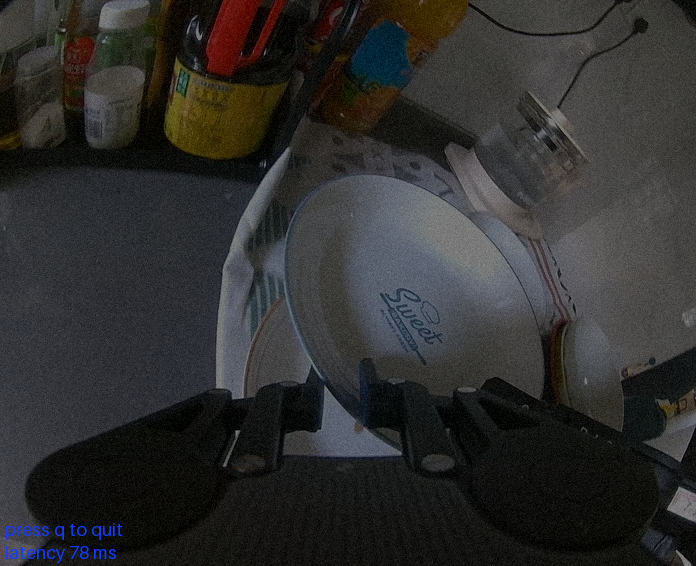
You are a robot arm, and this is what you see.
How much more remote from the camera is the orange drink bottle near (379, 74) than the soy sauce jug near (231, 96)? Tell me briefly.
Looks like 11.8 centimeters.
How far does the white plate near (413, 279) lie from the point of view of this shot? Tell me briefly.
Approximately 22.0 centimeters.
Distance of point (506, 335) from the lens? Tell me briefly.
Approximately 21.7 centimeters.
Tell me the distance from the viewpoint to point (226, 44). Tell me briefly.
Approximately 15.5 centimeters.
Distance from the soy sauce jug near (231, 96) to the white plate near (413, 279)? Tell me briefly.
About 18.5 centimeters, straight-line.
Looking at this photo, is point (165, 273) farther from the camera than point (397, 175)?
Nope
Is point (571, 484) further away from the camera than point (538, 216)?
Nope
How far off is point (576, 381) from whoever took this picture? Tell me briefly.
22.8 centimeters or so.
